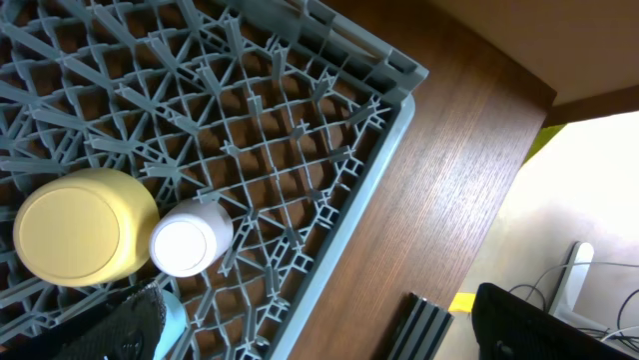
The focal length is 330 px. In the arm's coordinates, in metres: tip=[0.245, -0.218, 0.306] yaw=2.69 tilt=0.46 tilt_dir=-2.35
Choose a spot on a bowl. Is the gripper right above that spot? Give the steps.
Bowl: at (85, 225)
Where the gripper would land: (278, 210)
Error right in the picture ~ -0.174 m
Error up in the picture ~ -0.006 m
Picture right, in the arm's axes = (cos(yaw), sin(yaw)) = (cos(2.69), sin(2.69)) = (-0.900, 0.436)
Picture up, in the arm's axes = (-sin(yaw), cos(yaw)) = (-0.436, -0.900)
Move = error right * picture right + error up * picture up = -0.174 * (-0.900, 0.436) + (-0.006) * (-0.436, -0.900) = (0.159, -0.070) m
New position = tip + move = (0.245, -0.218) + (0.159, -0.070) = (0.404, -0.288) m
Length of the move = sqrt(0.159**2 + (-0.070)**2) = 0.174 m
Lined up (within 0.02 m)? 0.174 >= 0.02, so no
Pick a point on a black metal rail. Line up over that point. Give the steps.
Black metal rail: at (429, 325)
Where the gripper would land: (278, 210)
Error right in the picture ~ 0.198 m
Error up in the picture ~ -0.151 m
Picture right, in the arm's axes = (cos(yaw), sin(yaw)) = (cos(2.69), sin(2.69)) = (-0.900, 0.436)
Picture up, in the arm's axes = (-sin(yaw), cos(yaw)) = (-0.436, -0.900)
Move = error right * picture right + error up * picture up = 0.198 * (-0.900, 0.436) + (-0.151) * (-0.436, -0.900) = (-0.112, 0.222) m
New position = tip + move = (0.245, -0.218) + (-0.112, 0.222) = (0.133, 0.004) m
Length of the move = sqrt((-0.112)**2 + 0.222**2) = 0.249 m
Lined up before moving (within 0.02 m)? 0.249 >= 0.02, so no
